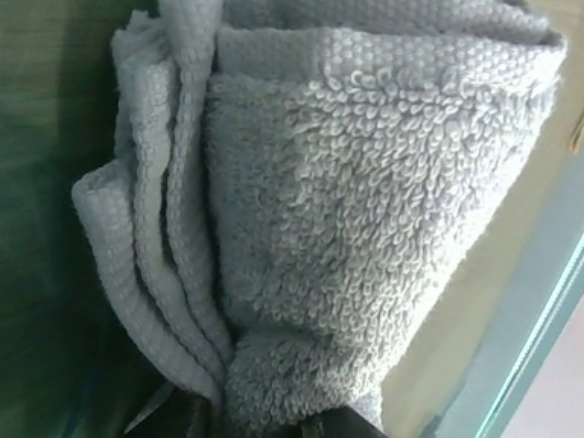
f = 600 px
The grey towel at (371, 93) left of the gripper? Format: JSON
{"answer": false}

